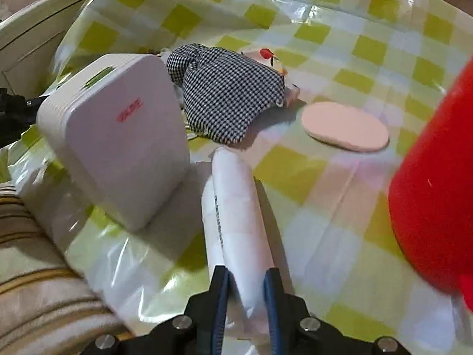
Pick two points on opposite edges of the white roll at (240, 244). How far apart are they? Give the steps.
Real size ≈ 3.5 cm
Edges: (206, 250), (267, 240)
Size in the image = √((267 − 206)² + (250 − 240)²) = 62 px
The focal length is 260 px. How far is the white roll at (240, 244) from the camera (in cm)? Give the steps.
Depth = focal length × real size ÷ size in the image = 260 × 3.5 ÷ 62 = 14.7 cm
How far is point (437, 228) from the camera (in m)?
0.133
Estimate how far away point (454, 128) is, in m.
0.106
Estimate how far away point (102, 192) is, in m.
0.142
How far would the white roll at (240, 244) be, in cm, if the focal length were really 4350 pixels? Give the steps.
Depth = focal length × real size ÷ size in the image = 4350 × 3.5 ÷ 62 = 245.6 cm
